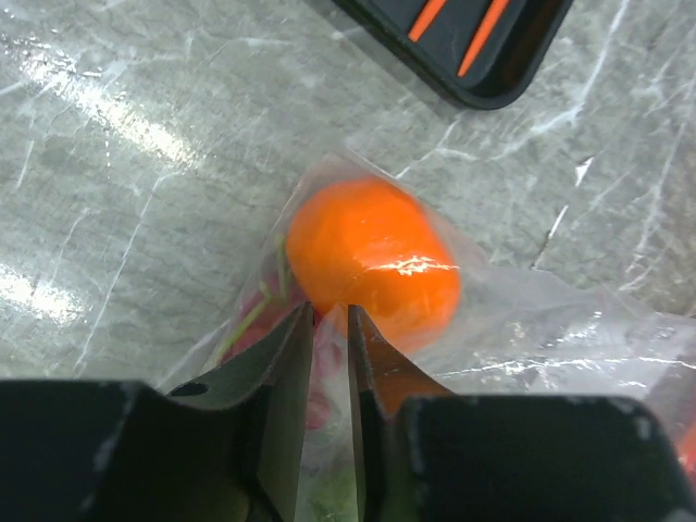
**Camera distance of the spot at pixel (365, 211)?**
170 mm

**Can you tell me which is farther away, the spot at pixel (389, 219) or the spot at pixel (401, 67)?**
The spot at pixel (401, 67)

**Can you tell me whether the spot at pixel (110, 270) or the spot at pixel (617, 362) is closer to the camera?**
The spot at pixel (110, 270)

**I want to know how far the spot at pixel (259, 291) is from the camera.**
217 mm

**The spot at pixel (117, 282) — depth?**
190 mm

